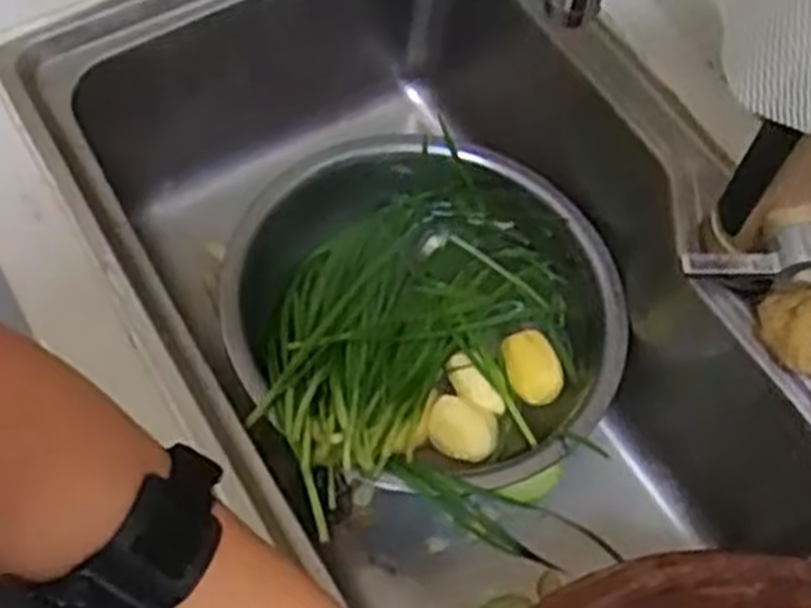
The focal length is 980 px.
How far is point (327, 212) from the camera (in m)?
0.751
